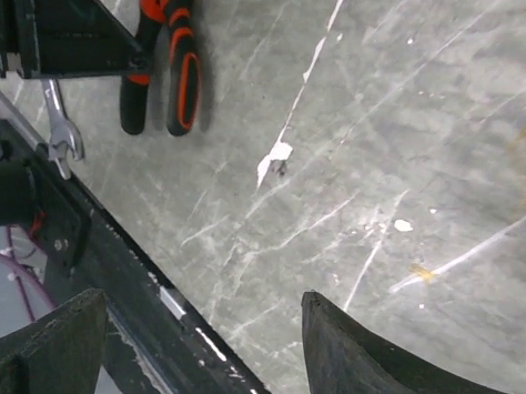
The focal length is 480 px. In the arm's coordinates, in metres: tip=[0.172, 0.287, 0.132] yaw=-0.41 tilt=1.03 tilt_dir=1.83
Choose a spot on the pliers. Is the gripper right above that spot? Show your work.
Pliers: pixel (168, 0)
Spot straight below the gripper: (390, 256)
Error right in the picture ~ -0.137 m
Error up in the picture ~ 0.143 m
Picture right, in the arm's axes = (cos(yaw), sin(yaw)) = (cos(-0.41), sin(-0.41)) = (0.917, -0.399)
Picture up, in the arm's axes = (-sin(yaw), cos(yaw)) = (0.399, 0.917)
Move = error right * picture right + error up * picture up = -0.137 * (0.917, -0.399) + 0.143 * (0.399, 0.917) = (-0.069, 0.186) m
Target = tip + move = (0.172, 0.287) + (-0.069, 0.186) = (0.103, 0.473) m
Length of the move = sqrt((-0.069)**2 + 0.186**2) = 0.198 m
Lined up (within 0.02 m)? 0.198 >= 0.02, so no
